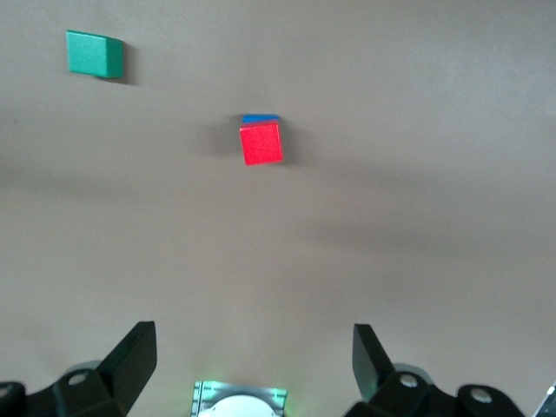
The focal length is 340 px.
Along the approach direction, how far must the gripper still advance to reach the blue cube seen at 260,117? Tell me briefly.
About 32.4cm.
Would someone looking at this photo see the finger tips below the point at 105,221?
Yes.
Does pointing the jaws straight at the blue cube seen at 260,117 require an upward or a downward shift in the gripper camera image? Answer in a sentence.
Camera frame says up.
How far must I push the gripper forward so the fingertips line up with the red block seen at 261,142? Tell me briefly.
Roughly 28.3cm.
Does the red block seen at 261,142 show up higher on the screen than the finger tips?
Yes.
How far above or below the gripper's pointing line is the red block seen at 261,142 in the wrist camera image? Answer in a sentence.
It's 11.4cm up.
